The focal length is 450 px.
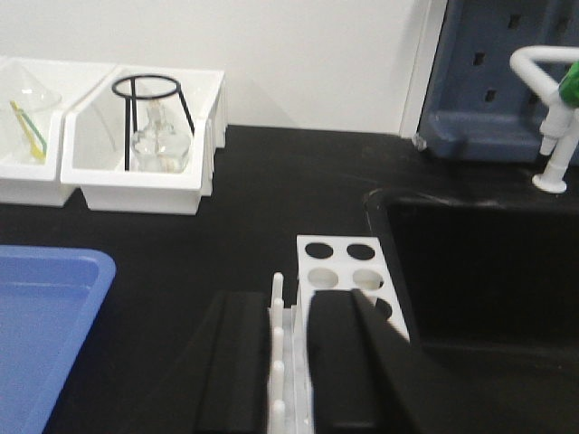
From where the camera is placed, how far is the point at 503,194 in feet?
2.027

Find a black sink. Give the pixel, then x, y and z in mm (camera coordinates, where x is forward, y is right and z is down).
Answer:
(479,262), at (642, 272, 83)

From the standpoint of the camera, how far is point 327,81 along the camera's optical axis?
0.723 m

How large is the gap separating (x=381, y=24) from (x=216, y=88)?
271mm

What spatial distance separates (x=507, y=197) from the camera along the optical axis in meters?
0.613

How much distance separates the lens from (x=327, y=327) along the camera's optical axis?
9.7 centimetres

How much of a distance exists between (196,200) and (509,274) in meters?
0.459

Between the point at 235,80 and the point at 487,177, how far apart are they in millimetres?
416

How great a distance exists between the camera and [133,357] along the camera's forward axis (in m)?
0.380

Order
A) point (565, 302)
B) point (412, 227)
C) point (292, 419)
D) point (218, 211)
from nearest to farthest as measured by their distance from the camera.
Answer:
point (292, 419), point (218, 211), point (412, 227), point (565, 302)

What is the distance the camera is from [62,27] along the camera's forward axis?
68.7 cm

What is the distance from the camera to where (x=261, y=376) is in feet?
0.270

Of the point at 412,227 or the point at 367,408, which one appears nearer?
the point at 367,408

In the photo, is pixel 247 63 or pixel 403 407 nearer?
pixel 403 407

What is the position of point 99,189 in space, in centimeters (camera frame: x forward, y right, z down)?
(51.8, -21.8, -1.7)

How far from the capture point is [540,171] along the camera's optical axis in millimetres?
667

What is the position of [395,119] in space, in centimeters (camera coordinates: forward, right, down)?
(75.6, 18.1, -14.3)

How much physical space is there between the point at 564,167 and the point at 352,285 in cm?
44.9
